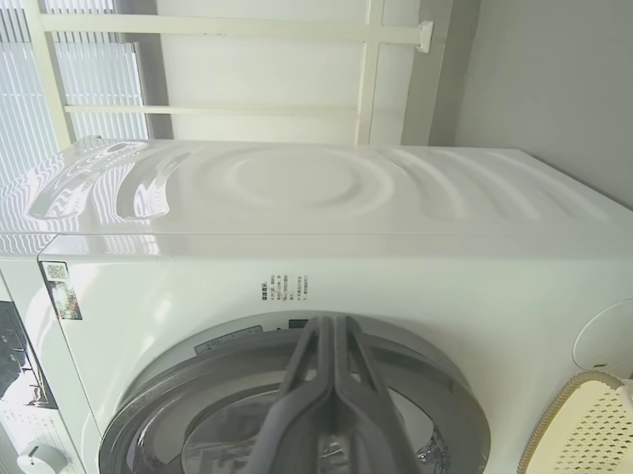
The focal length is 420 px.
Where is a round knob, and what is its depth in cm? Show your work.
Position in the image: (43, 461)
Opposite edges: (24, 449), (58, 473)
Size in the image = √((58 − 24)² + (473 − 449)²) = 42 px
Physical size ≈ 5.3 cm
Depth = focal length × physical size ÷ size in the image = 420 × 5.3 ÷ 42 = 53.0 cm
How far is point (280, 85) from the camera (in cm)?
124.6
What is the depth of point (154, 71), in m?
1.21
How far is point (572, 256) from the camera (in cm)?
43.3
